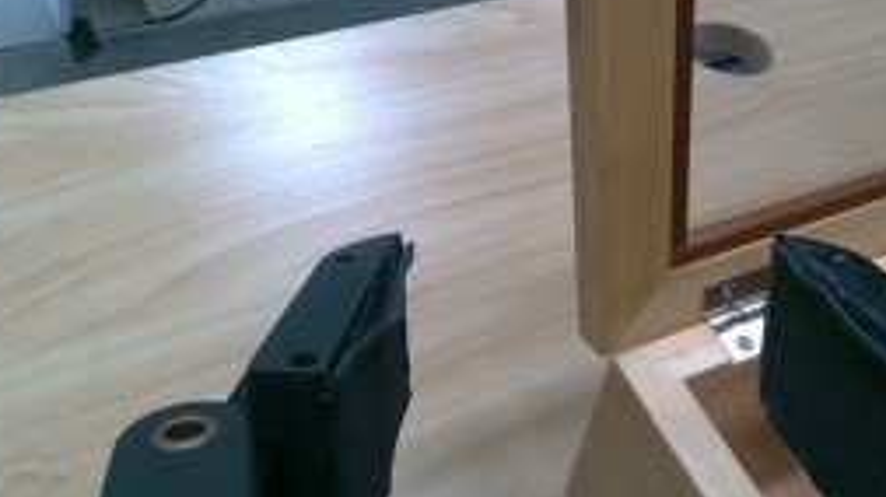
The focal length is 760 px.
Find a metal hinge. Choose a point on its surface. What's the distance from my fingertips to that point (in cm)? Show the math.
Where the fingertips would meet: at (586, 302), depth ≈ 11.4 cm
Metal hinge: at (737, 299), depth ≈ 19.0 cm
Forward = object depth − fingertip depth = 19.0 − 11.4 = 7.6 cm
Right of the fingertips ≈ 4.4 cm
Down from the fingertips ≈ 0.4 cm
Straight-line distance = √(forward² + right² + down²) = √(7.6² + 4.4² + 0.4²) = 8.8 cm
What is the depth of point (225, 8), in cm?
153.5
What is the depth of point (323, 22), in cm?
154.3
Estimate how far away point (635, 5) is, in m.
0.14
